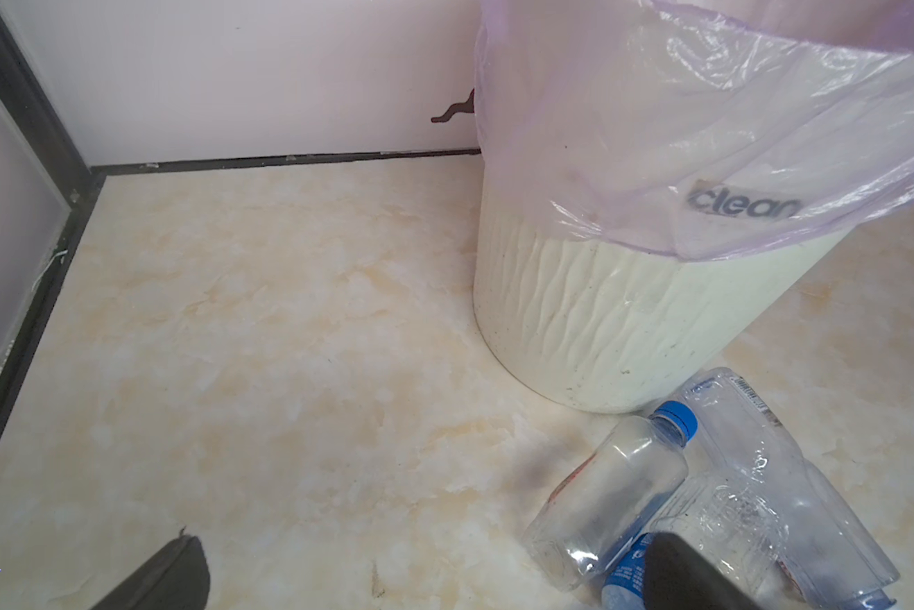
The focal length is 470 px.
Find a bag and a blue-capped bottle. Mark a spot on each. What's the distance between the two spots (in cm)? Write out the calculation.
Bag: pixel (747, 74), depth: about 16.9 cm
Blue-capped bottle: pixel (603, 502), depth: about 31.0 cm
Gap in the image plane: about 20.3 cm
Depth gap = 31.0 - 16.9 = 14.1 cm
Straight-line distance = sqrt(gap in the image plane^2 + depth gap^2) = sqrt(20.3^2 + 14.1^2) = 24.7 cm
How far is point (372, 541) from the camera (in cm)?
33.6
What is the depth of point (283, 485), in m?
0.36
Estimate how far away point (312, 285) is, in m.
0.47
